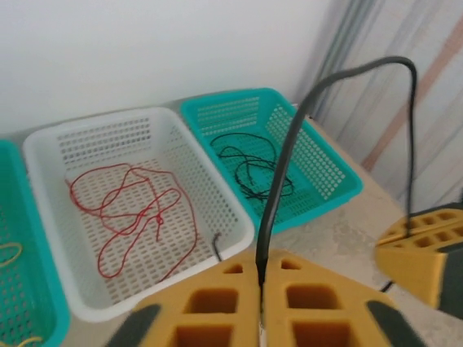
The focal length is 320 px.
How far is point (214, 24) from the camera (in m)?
0.66
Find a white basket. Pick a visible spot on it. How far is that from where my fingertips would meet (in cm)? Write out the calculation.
Where the fingertips would meet: pixel (260, 265), depth: about 9.4 cm
White basket: pixel (151, 138), depth: about 66.6 cm
Forward = object depth - fingertip depth = 66.6 - 9.4 = 57.2 cm
Right of the fingertips: about -22.4 cm
Down from the fingertips: about -5.6 cm
Straight-line distance = sqrt(forward^2 + right^2 + down^2) = sqrt(57.2^2 + (-22.4)^2 + (-5.6)^2) = 61.7 cm
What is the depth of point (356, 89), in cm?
86.5
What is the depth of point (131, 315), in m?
0.06
